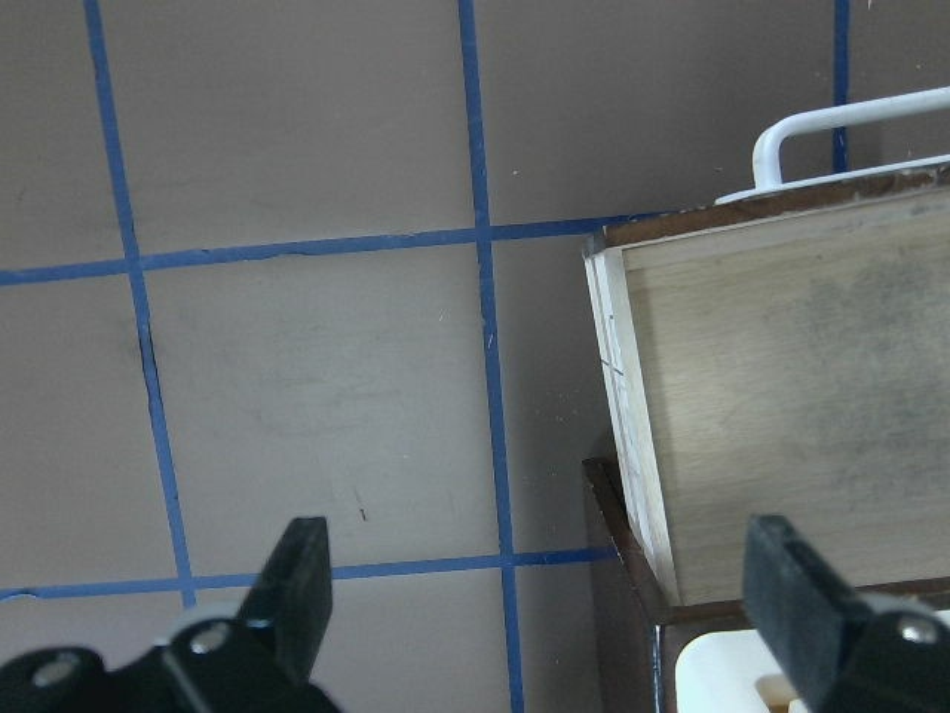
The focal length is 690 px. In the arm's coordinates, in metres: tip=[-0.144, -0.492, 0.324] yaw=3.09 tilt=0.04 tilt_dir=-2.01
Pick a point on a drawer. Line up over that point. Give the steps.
Drawer: pixel (788, 400)
Spot straight below the gripper: (507, 330)
Offset right in the image ≈ 0.144 m
Offset up in the image ≈ -0.023 m
Image right, in the arm's axes = (cos(yaw), sin(yaw)) = (cos(3.09), sin(3.09)) = (-0.999, 0.052)
Image up, in the arm's axes = (-sin(yaw), cos(yaw)) = (-0.052, -0.999)
Move = offset right × image right + offset up × image up = 0.144 × (-0.999, 0.052) + (-0.023) × (-0.052, -0.999) = (-0.143, 0.030) m
Target = tip + move = (-0.144, -0.492) + (-0.143, 0.030) = (-0.287, -0.462) m
Length of the move = √((-0.143)² + 0.030²) = 0.146 m
Lined up before the move (within 0.02 m)? 0.146 ≥ 0.02, so no
